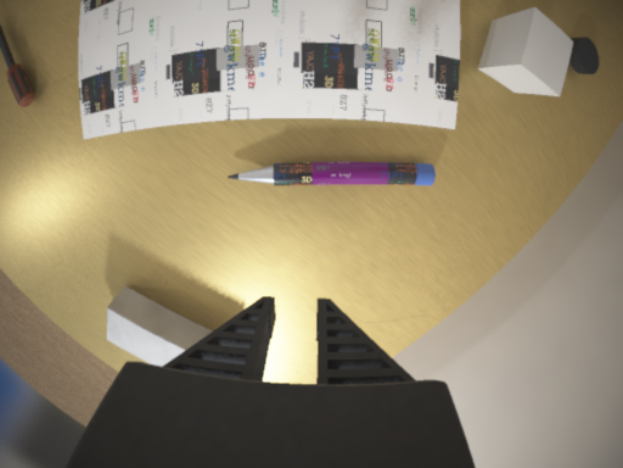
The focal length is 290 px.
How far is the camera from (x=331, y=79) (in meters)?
0.139

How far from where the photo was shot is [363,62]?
13.4 cm

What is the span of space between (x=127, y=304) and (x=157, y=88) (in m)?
0.179

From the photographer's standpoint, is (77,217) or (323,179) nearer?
(323,179)

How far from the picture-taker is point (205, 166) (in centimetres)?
18.0

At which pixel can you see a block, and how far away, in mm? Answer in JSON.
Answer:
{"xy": [150, 328], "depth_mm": 207}

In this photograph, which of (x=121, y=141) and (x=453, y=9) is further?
(x=121, y=141)

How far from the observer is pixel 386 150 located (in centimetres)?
17.4

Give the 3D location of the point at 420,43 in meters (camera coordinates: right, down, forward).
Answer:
(0.060, -0.105, 0.127)

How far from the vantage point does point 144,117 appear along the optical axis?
0.146 meters

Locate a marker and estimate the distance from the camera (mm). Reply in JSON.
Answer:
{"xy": [341, 173], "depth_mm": 167}

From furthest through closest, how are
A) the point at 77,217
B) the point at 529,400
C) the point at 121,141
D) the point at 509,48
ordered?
the point at 529,400 > the point at 77,217 > the point at 121,141 > the point at 509,48

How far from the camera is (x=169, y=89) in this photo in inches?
5.48

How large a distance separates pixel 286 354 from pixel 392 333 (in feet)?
0.331

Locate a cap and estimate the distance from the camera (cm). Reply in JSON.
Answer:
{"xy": [579, 57], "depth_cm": 11.8}

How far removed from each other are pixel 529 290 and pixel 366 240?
0.374 metres

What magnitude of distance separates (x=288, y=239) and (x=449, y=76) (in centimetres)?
15.0

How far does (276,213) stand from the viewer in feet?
0.638

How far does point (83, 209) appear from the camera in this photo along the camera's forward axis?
7.59 inches

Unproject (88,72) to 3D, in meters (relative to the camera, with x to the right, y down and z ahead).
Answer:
(-0.149, -0.107, 0.129)
